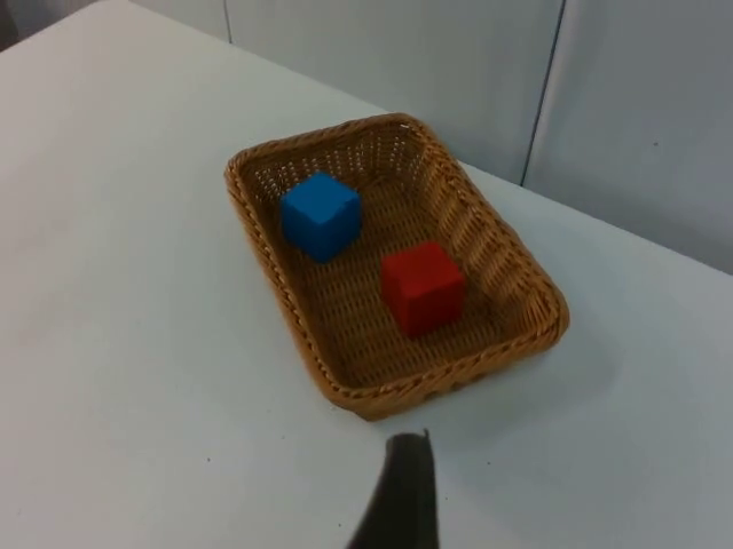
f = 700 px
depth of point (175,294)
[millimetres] Approx. 607mm.
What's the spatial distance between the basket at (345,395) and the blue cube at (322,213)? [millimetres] Approx. 179mm.
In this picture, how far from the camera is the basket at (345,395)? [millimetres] Approx. 465mm.
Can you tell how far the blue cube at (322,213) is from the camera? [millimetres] Approx. 581mm.
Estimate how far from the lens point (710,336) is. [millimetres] Approx. 576mm.
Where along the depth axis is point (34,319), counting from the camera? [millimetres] Approx. 591mm.
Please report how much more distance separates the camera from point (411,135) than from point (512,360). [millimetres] Approx. 168mm.
